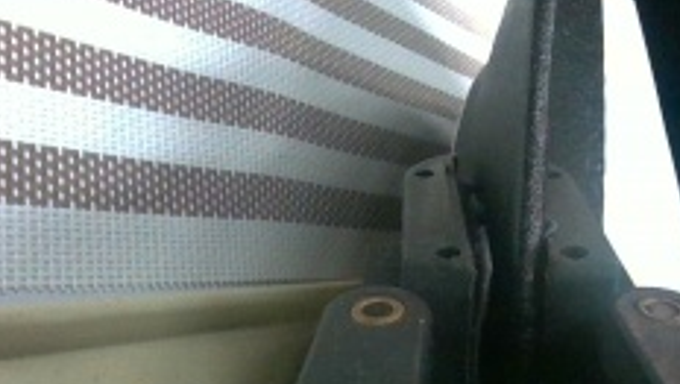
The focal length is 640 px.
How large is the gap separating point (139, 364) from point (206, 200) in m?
0.039

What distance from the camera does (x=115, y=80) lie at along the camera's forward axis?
5.38 inches

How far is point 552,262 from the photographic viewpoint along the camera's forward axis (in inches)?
3.22

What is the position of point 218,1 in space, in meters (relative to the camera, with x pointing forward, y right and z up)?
(0.163, -0.029, 0.047)

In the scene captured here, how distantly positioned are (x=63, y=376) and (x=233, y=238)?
48 mm

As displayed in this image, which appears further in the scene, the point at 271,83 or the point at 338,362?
the point at 271,83

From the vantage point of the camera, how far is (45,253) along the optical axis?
0.388 feet

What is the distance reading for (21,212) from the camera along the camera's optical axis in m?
0.117

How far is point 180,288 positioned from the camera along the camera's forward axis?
13.6cm

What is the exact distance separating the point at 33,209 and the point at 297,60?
0.084 metres

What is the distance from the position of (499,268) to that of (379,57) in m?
0.135

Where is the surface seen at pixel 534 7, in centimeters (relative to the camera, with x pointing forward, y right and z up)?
(9.5, 3.0, 2.9)

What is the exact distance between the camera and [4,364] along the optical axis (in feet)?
0.345

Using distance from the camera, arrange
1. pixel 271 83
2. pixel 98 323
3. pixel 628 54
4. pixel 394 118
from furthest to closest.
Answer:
1. pixel 628 54
2. pixel 394 118
3. pixel 271 83
4. pixel 98 323

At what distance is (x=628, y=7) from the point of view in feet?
1.738

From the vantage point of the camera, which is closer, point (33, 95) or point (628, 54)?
point (33, 95)

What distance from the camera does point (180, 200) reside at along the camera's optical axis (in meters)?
0.141
